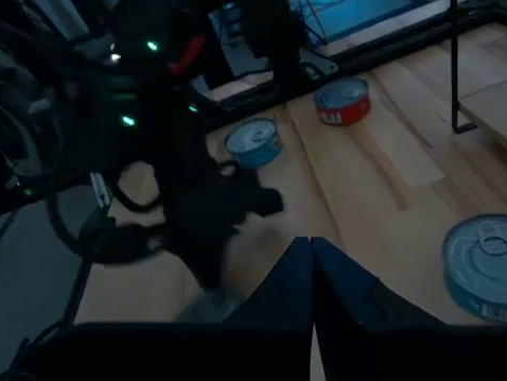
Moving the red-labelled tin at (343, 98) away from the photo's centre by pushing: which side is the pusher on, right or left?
Left.
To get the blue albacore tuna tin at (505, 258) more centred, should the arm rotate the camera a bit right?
Yes.
